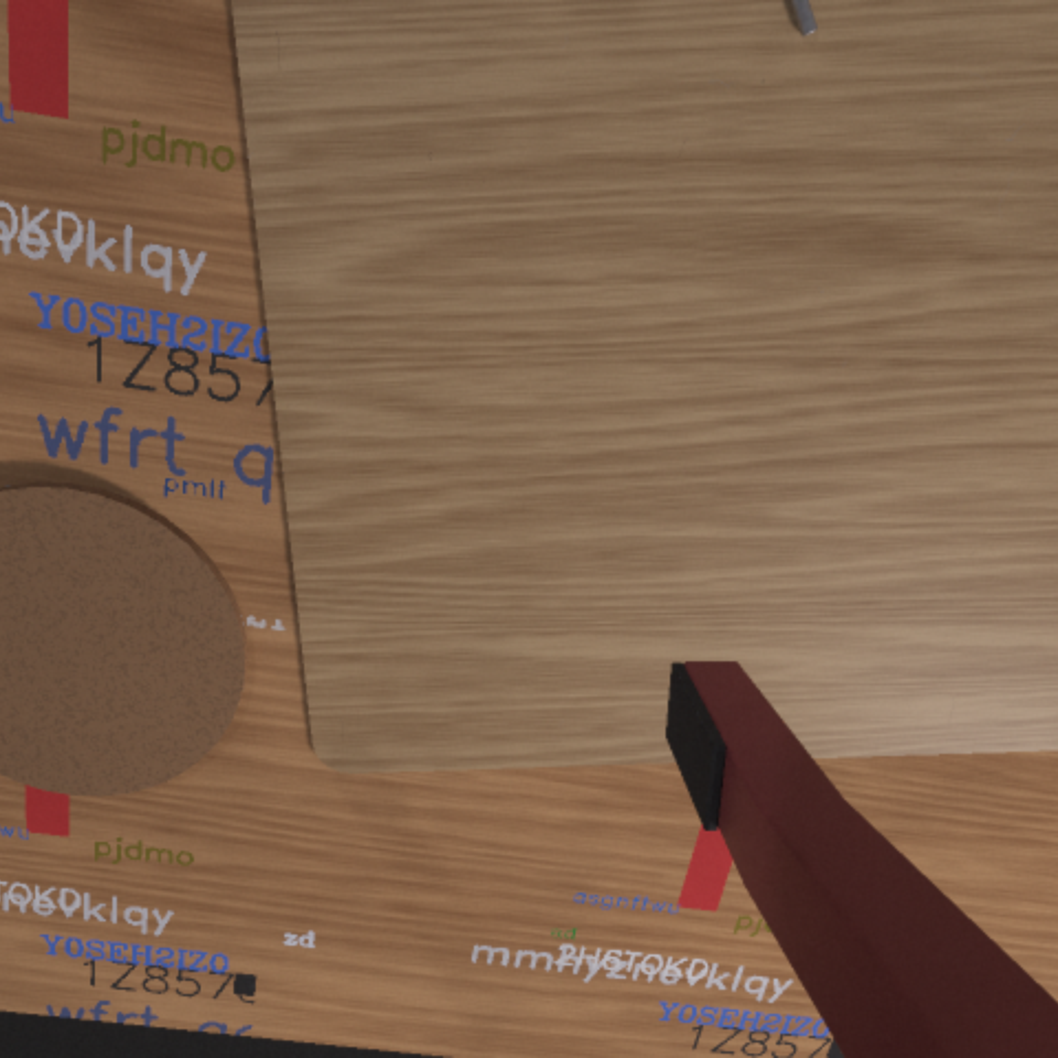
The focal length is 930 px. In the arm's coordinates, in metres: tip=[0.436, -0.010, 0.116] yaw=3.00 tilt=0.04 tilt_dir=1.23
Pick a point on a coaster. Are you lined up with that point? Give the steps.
Coaster: pixel (69, 638)
Going straight down, the gripper lands at: (361, 459)
Gap right in the image ≈ -0.075 m
Gap up in the image ≈ -0.046 m
Image right, in the arm's axes = (cos(yaw), sin(yaw)) = (cos(3.00), sin(3.00)) = (-0.990, 0.141)
Image up, in the arm's axes = (-sin(yaw), cos(yaw)) = (-0.141, -0.990)
Move = gap right × image right + gap up × image up = -0.075 × (-0.990, 0.141) + (-0.046) × (-0.141, -0.990) = (0.081, 0.035) m
Goal = tip + move = (0.436, -0.010) + (0.081, 0.035) = (0.517, 0.025) m
Distance to move = √(0.081² + 0.035²) = 0.088 m
Lined up (within 0.02 m)? 0.088 ≥ 0.02, so no
